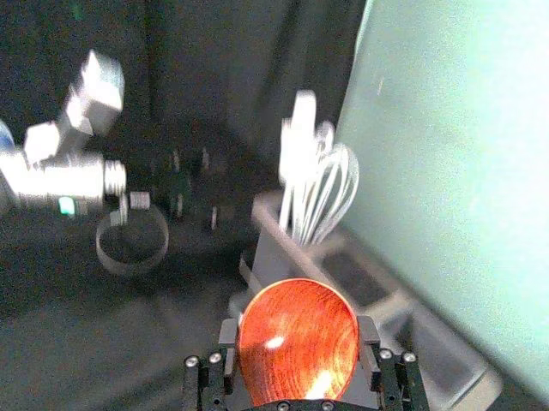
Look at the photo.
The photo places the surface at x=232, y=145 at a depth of 76.2 centimetres.
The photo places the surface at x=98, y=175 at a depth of 36.1 centimetres.
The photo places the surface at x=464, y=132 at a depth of 68.6 centimetres.
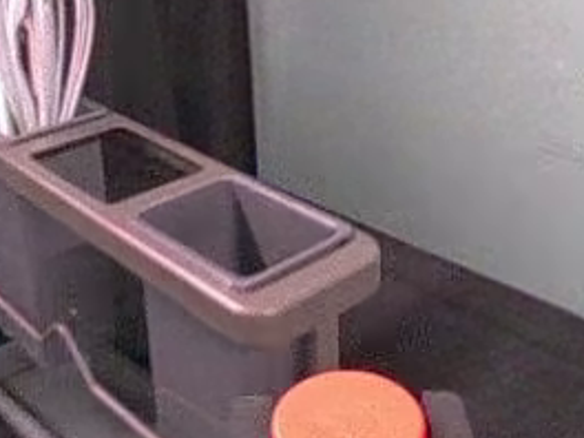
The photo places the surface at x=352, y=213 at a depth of 105.2 centimetres.
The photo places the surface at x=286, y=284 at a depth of 26.9 centimetres.
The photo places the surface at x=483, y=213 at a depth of 91.9 centimetres.
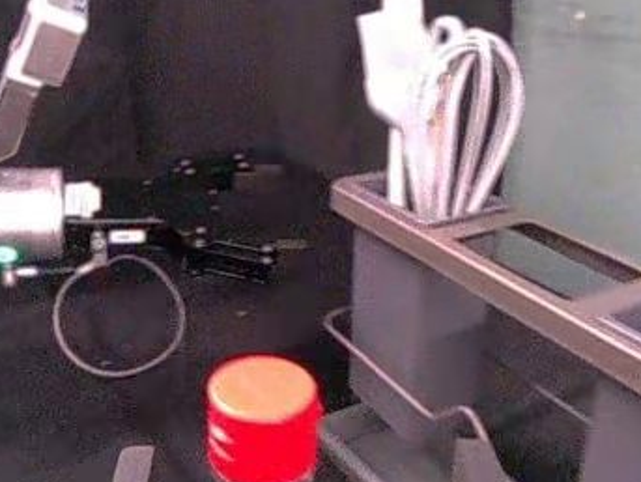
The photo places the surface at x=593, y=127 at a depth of 89.7 centimetres.
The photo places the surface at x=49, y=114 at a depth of 80.3 centimetres.
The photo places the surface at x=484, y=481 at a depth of 14.8 centimetres.
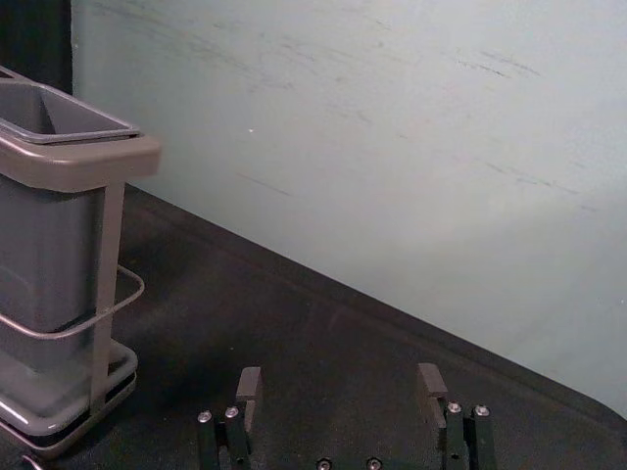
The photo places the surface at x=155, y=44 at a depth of 71.4 centimetres.
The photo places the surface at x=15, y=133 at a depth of 13.0 centimetres.
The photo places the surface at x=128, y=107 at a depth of 77.6 centimetres.
